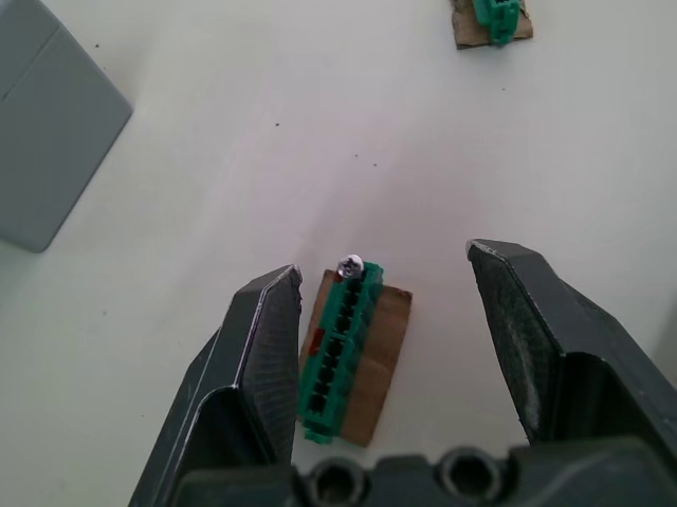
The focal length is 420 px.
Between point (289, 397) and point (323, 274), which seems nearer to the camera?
point (289, 397)

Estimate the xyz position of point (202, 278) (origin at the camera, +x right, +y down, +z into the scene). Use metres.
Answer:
(-0.042, 0.009, 0.128)

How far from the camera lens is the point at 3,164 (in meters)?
0.130

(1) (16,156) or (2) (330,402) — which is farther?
(1) (16,156)

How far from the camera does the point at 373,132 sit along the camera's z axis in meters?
0.144

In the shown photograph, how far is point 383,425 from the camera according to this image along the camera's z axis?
104mm

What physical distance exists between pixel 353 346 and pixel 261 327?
0.036 meters

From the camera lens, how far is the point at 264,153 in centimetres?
14.6

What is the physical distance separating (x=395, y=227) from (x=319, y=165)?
0.035m

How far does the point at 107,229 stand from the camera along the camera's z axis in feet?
0.461

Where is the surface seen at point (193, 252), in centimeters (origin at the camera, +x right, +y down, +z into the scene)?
(-4.7, 0.1, 13.3)

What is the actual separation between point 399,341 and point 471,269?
29 mm

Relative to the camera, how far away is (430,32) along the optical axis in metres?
0.161

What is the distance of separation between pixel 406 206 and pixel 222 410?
87mm

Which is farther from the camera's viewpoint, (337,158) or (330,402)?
(337,158)

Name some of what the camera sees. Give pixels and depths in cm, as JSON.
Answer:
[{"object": "green block", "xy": [336, 354], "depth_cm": 10.6}]

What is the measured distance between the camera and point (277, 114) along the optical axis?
0.152 m

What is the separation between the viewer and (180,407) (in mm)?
62
